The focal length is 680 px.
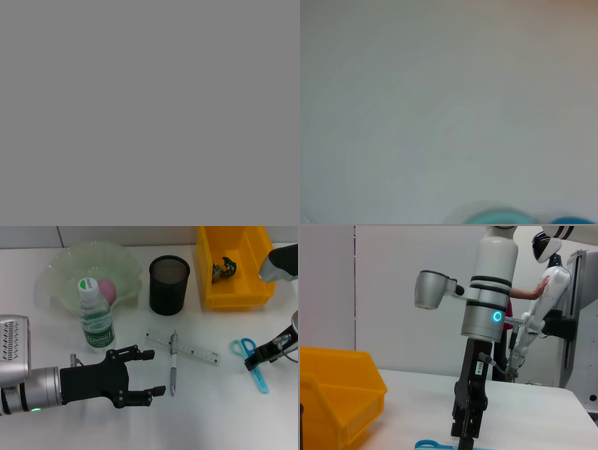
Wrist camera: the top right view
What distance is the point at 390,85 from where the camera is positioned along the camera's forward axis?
0.712 ft

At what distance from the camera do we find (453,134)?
214 mm

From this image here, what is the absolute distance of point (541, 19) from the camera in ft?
0.724

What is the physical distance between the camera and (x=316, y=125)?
0.214 metres

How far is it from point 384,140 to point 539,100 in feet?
0.163

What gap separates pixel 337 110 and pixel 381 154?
20mm

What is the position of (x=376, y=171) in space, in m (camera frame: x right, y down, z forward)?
(-0.022, 0.019, 0.211)

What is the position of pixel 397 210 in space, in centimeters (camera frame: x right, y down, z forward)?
(-1.6, 3.0, 20.9)

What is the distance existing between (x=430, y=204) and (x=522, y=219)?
28 mm

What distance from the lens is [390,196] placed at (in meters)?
0.210

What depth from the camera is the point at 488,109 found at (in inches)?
8.47

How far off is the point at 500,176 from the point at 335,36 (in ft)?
0.228

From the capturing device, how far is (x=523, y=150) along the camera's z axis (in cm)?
21.2

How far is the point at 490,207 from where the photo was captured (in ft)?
0.686

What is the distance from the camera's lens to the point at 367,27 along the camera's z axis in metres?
0.221

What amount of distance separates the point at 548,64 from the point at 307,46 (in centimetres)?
7.8

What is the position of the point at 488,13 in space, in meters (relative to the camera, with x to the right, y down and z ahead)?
(0.013, -0.031, 0.221)
